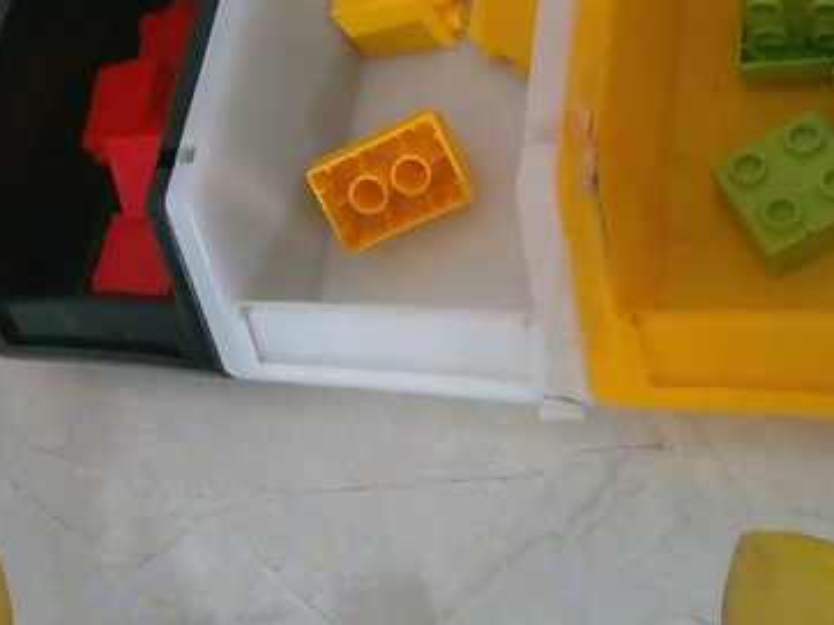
Would the horizontal pixel coordinate of the centre be smaller than that of the black bin located at 84,310?
[a] yes
[b] no
b

Suppose a fan blew on the black bin located at 84,310 from the side that faces the centre of the picture. Which way would it get pushed, left or right?
[a] right
[b] left
b

